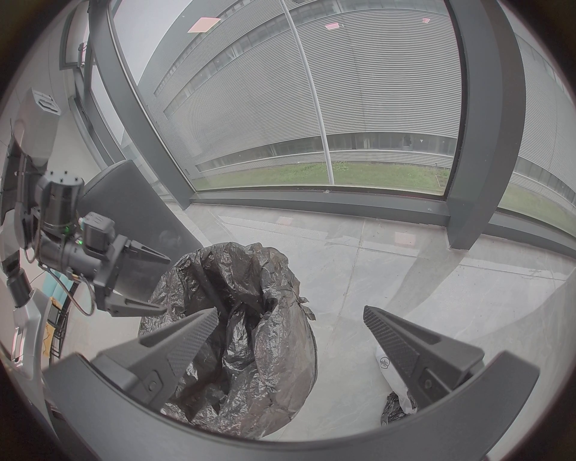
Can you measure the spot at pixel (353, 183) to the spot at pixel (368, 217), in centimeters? 13.0
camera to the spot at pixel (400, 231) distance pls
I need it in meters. 0.397
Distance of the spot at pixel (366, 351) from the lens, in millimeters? 244
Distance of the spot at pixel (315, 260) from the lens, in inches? 17.0
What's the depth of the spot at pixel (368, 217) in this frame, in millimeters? 469
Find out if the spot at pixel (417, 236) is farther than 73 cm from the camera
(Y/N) N
